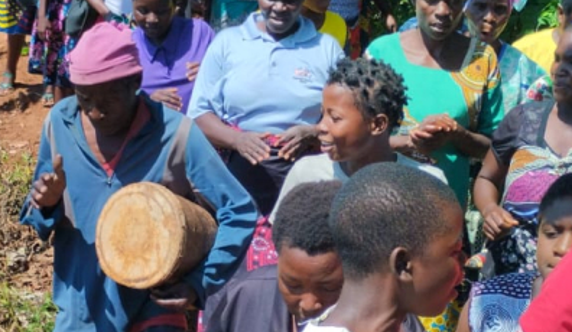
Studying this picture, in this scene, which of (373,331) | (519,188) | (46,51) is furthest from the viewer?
(46,51)

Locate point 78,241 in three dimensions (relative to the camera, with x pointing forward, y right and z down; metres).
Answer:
(4.22, -0.77, 0.28)

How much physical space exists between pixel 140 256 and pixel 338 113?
0.87 metres

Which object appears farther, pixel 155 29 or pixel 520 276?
pixel 155 29

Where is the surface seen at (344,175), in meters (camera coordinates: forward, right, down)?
(4.12, 0.21, 0.03)

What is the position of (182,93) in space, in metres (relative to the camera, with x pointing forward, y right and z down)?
(5.68, -0.52, -0.36)

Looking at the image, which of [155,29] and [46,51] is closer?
[155,29]

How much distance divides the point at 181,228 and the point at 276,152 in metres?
1.05

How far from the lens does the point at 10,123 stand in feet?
30.0

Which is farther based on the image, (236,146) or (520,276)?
(236,146)

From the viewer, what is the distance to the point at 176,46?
5.70 meters

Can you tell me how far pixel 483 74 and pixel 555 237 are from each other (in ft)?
5.28

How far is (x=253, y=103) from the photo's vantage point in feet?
16.6

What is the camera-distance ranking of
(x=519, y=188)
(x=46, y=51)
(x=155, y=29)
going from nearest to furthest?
(x=519, y=188)
(x=155, y=29)
(x=46, y=51)

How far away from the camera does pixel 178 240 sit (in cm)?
402

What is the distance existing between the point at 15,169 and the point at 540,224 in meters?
5.22

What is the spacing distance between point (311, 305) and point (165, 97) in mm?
2710

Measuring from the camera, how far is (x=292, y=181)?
4205 mm

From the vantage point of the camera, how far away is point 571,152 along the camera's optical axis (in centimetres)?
436

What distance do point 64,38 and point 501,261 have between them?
4657 millimetres

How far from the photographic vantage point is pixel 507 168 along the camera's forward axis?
15.1 ft

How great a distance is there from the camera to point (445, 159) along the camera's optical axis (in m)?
4.96

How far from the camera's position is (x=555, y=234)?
11.4 feet
